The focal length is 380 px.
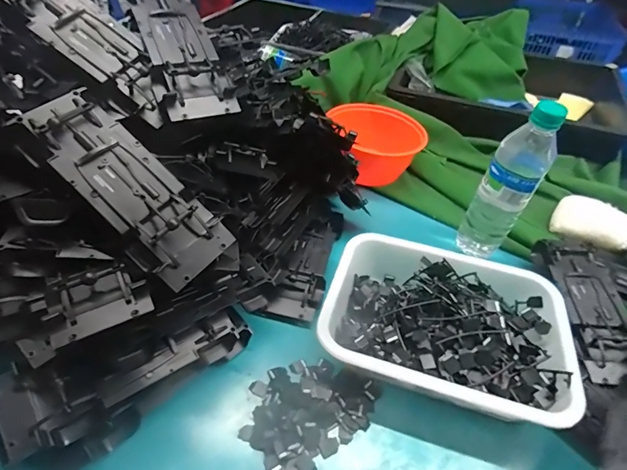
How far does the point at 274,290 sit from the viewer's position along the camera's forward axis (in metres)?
0.465

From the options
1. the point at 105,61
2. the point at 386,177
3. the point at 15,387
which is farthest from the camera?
the point at 386,177

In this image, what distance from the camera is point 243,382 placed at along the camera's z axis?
39.5 cm

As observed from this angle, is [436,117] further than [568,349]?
Yes

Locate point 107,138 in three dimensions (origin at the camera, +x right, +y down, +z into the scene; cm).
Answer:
(-18.0, -8.5, 33.5)

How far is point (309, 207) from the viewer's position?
1.767 feet

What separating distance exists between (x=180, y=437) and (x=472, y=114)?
68.9cm

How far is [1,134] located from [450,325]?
0.440 m

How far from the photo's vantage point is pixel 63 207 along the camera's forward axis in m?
0.319

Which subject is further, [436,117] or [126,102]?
[436,117]

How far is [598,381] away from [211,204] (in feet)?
1.426

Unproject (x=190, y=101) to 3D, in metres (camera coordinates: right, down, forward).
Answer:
(-0.124, -0.135, 0.385)

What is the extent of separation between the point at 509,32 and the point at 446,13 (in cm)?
14.1

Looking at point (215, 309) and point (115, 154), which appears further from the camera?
point (215, 309)

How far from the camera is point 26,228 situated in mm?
314

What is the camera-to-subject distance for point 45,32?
0.358m

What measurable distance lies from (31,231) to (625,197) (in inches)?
30.94

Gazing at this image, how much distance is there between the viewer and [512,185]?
452 mm

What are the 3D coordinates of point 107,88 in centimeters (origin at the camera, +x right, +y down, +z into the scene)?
(-20.2, -14.4, 37.6)

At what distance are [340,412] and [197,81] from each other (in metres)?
0.367

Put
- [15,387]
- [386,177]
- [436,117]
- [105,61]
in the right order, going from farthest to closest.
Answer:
[436,117]
[386,177]
[105,61]
[15,387]

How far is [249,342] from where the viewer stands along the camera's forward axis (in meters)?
0.426

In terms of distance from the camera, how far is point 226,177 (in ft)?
1.439
